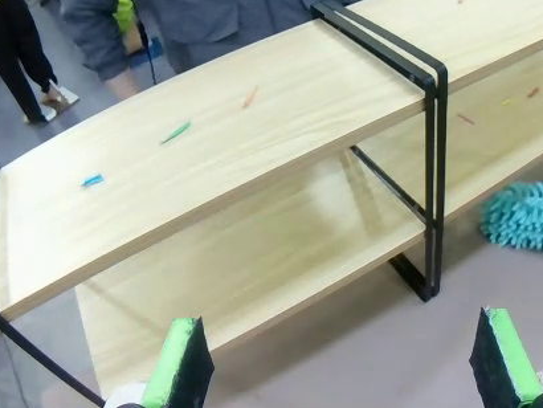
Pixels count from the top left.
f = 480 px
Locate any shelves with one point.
(306, 98)
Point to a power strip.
not in this picture
